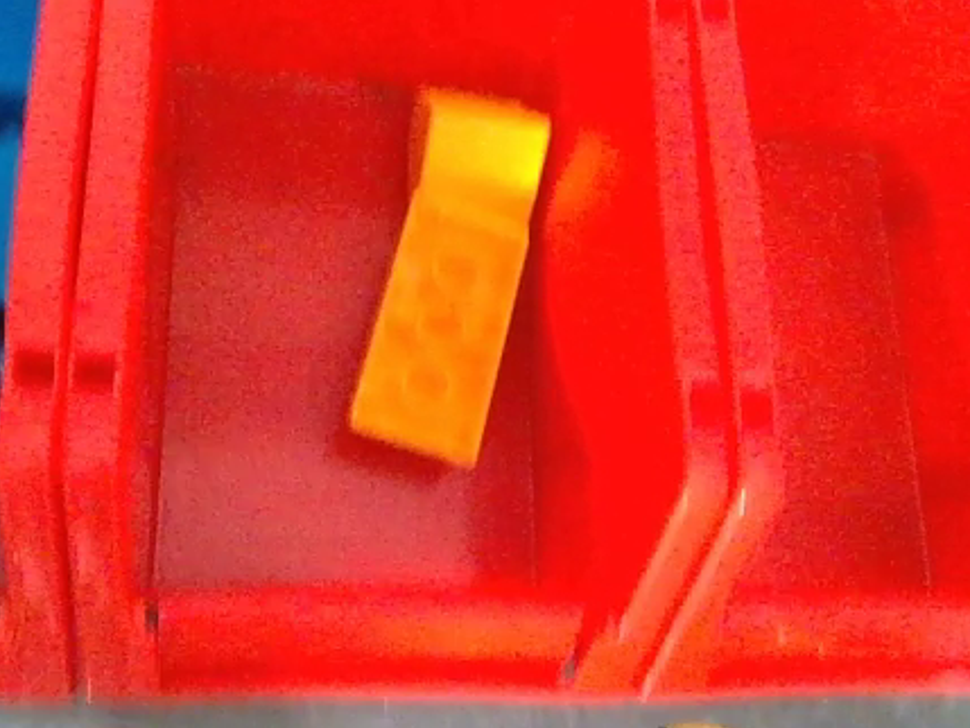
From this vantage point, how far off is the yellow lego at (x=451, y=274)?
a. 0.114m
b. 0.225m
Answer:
b.
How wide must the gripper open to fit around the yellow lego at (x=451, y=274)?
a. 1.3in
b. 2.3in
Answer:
a.
